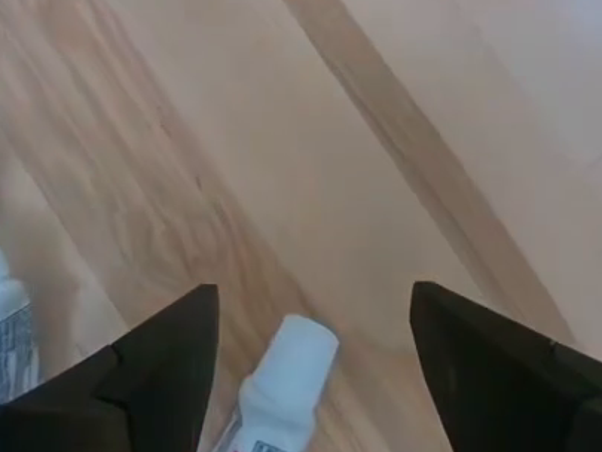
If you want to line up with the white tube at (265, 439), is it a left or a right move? Left.
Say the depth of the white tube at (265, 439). The white tube at (265, 439) sits about 11.5 cm away.
